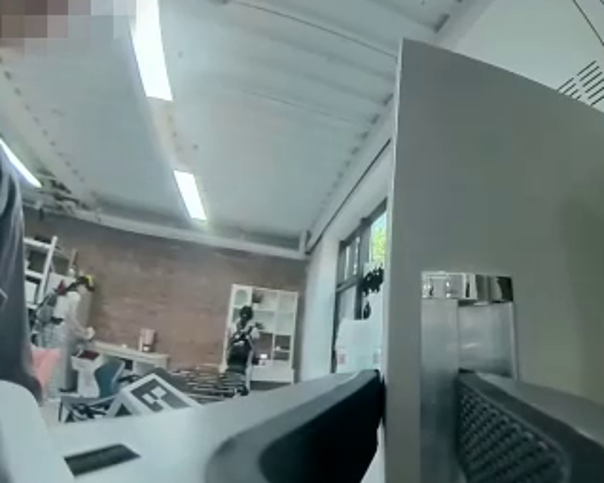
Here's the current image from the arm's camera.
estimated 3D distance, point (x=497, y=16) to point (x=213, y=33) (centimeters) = 195
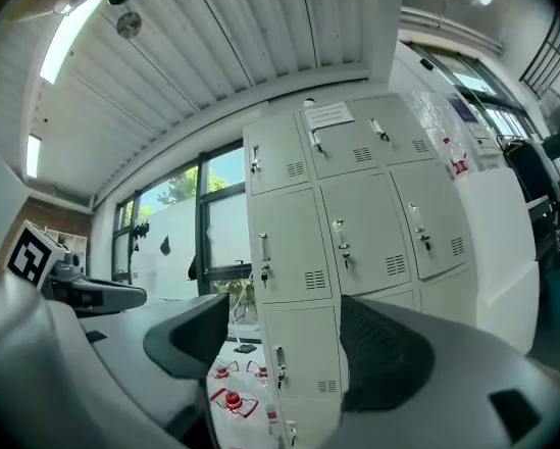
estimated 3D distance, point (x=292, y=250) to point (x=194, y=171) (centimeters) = 196
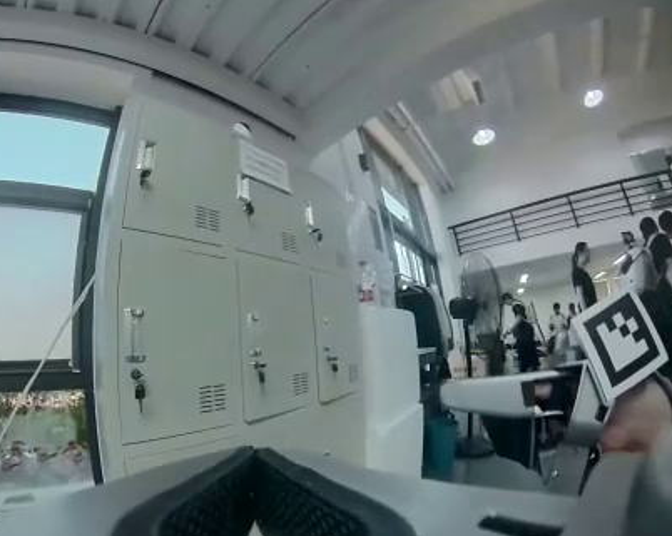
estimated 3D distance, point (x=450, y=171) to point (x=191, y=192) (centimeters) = 692
